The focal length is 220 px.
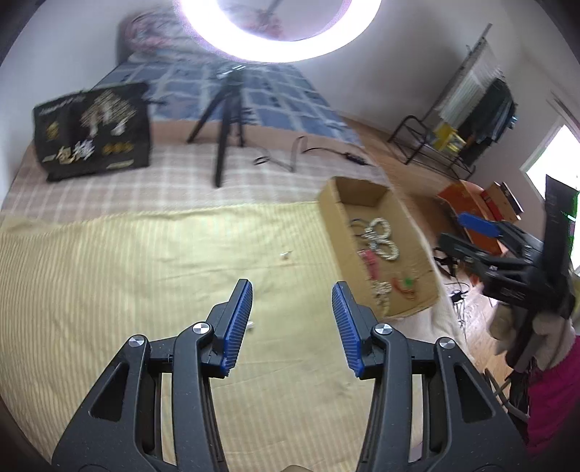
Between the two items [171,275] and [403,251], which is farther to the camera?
[403,251]

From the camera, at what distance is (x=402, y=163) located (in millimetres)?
1672

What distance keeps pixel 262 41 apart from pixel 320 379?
0.456 meters

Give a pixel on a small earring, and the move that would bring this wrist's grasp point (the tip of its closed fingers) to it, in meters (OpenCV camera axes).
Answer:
[286,255], offset (-0.007, 0.004, 0.198)

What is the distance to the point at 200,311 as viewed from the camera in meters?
0.237

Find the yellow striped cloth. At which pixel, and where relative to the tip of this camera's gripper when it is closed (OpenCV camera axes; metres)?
(127, 275), offset (-0.203, 0.023, 0.088)

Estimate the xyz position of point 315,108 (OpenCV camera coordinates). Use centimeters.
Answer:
(10.2, -49.0, 80.9)

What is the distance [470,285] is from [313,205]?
55.02 inches

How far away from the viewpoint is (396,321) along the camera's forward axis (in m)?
0.329

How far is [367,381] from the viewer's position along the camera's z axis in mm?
251

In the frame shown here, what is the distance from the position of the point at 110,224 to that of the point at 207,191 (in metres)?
0.168

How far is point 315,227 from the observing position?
0.382 metres

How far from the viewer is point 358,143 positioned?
72.5cm

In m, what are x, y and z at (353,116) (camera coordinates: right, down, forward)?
(0.570, -1.021, 1.792)

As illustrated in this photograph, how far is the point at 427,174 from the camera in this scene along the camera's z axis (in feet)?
5.987

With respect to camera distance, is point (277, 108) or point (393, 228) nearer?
point (393, 228)

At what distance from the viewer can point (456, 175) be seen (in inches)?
97.28

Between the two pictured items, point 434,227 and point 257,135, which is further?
point 434,227
